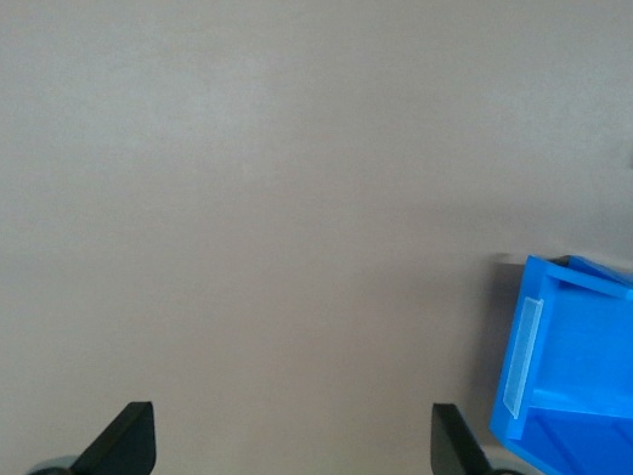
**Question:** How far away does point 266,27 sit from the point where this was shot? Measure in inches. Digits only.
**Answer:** 22.4

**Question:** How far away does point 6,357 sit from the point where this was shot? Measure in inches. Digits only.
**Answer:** 26.3

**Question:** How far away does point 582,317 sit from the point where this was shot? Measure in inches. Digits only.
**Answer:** 24.1

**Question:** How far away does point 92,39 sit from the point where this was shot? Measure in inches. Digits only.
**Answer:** 22.9

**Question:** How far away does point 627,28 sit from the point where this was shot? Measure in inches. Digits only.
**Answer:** 21.5

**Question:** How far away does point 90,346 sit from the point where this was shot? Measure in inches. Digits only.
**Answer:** 25.9

